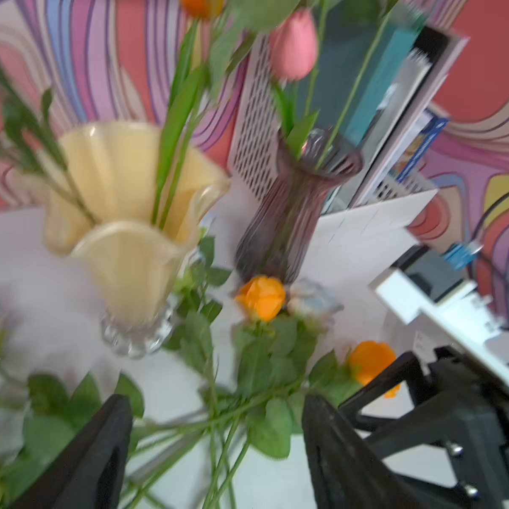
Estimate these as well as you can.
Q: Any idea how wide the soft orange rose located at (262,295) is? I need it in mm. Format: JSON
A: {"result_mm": 55}
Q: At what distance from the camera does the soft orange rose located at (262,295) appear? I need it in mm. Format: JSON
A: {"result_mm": 380}
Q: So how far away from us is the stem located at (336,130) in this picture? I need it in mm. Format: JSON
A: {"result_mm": 326}
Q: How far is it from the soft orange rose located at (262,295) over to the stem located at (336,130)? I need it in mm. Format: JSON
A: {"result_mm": 208}
